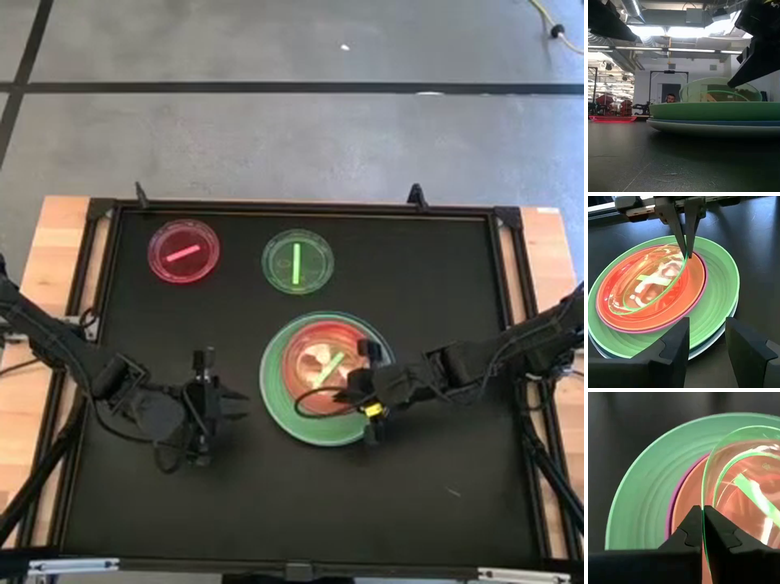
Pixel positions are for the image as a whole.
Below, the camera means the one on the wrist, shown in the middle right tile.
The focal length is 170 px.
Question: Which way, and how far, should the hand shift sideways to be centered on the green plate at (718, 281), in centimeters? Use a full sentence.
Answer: Measured sideways from the fingers, the position of the green plate at (718, 281) is 3.6 cm to the right.

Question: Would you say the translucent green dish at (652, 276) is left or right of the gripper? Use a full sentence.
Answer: Measured against the claw, the translucent green dish at (652, 276) lies left.

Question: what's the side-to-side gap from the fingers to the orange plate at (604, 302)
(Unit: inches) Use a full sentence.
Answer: The arm's lateral step to align the jaws with the orange plate at (604, 302) is 6.1 in to the left.

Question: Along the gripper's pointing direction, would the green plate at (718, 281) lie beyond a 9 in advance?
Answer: no

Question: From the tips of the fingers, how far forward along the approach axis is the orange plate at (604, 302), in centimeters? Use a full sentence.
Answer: Only counting the approach direction, the orange plate at (604, 302) is forward of the fingertip plane by 16.6 cm.

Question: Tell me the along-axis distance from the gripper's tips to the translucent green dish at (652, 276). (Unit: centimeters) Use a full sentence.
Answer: For the fingertips to be even with the translucent green dish at (652, 276), the arm must advance 20.8 cm.

